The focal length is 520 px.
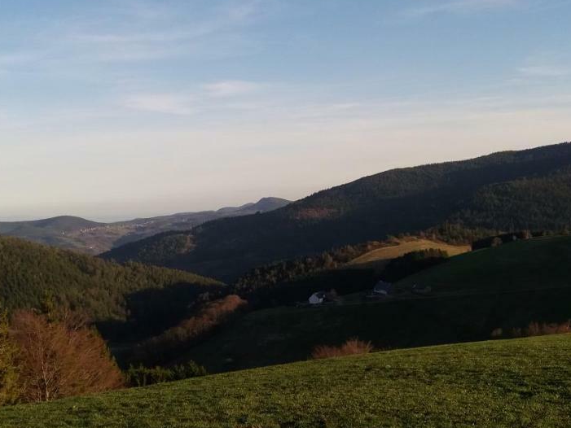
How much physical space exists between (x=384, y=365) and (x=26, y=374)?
3724cm

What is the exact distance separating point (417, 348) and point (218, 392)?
18.0 metres

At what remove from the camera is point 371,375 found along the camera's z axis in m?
26.7

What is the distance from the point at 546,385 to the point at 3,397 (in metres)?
38.3

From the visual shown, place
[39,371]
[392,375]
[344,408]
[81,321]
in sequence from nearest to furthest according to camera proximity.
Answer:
[344,408] → [392,375] → [39,371] → [81,321]

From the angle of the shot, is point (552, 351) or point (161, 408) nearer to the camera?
point (161, 408)

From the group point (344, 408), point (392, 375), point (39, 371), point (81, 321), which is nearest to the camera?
point (344, 408)

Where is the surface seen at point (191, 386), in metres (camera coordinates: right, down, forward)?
(-5.35, 9.84, 29.31)

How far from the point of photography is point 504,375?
2273 cm

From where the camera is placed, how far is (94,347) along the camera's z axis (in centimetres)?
6290

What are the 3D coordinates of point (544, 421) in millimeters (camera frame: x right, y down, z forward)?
(8083, 6477, 15804)

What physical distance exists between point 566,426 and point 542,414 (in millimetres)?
1442

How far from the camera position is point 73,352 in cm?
5310

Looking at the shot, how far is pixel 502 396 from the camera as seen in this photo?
19.3 meters

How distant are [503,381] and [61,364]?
42757mm

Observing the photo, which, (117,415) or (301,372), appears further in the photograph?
(301,372)

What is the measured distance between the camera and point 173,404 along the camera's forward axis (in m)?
23.4

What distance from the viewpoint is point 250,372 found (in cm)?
3339

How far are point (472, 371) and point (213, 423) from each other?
1280 centimetres

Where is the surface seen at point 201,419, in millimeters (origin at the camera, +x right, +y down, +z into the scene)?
(-3225, 7968, 19813)

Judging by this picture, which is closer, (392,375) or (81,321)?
(392,375)

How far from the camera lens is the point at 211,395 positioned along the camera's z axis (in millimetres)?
24749

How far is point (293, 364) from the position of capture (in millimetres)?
35031
